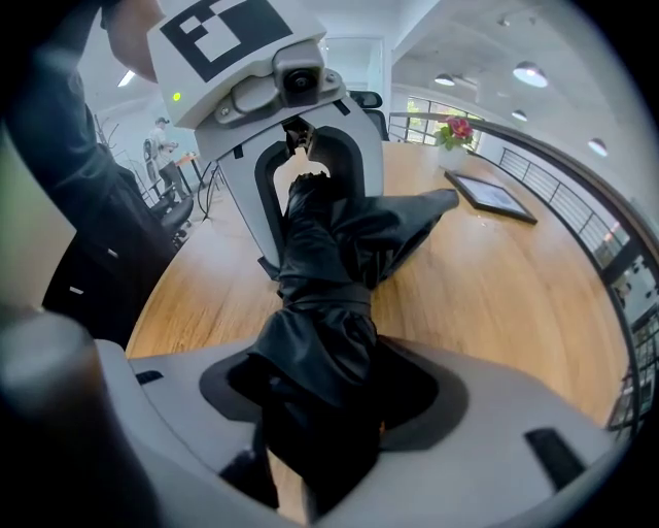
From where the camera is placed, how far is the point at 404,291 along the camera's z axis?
12.5cm

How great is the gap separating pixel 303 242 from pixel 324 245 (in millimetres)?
16

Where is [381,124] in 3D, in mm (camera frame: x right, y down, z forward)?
(426, -1146, 1021)

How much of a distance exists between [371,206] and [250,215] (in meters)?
0.085

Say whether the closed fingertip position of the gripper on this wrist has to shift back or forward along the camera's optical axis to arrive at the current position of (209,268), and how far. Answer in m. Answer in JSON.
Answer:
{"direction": "forward", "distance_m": 0.046}

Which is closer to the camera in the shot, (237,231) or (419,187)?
(237,231)

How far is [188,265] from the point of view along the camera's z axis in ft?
0.519

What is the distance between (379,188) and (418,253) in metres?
0.087

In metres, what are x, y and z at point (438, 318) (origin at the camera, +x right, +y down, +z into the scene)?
(0.087, 0.047, 0.106)

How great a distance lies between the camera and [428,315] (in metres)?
0.109

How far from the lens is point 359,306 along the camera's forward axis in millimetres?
98

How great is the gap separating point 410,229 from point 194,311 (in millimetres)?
206

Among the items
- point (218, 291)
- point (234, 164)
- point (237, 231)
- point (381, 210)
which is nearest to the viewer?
point (234, 164)

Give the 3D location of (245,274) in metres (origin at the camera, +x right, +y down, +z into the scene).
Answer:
(-0.086, 0.014, 0.145)

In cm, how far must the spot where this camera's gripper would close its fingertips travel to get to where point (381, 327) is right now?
4.5

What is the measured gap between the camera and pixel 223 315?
117 millimetres

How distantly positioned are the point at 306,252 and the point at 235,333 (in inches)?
3.50

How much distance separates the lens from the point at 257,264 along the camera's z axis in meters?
0.153

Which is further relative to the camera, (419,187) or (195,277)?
(419,187)

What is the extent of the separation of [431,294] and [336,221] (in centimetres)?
10.3

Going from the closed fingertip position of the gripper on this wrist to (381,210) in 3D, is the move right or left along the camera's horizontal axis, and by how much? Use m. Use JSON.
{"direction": "right", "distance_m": 0.044}

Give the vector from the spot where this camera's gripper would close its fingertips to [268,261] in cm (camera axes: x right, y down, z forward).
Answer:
(-4.1, -5.2, 0.7)

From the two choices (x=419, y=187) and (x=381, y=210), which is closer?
(x=381, y=210)

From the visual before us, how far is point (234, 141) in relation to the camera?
71 mm

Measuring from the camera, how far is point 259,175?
87 mm

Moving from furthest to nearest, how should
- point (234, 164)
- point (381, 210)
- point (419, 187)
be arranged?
point (419, 187) > point (381, 210) > point (234, 164)

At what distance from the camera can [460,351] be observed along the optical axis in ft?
0.291
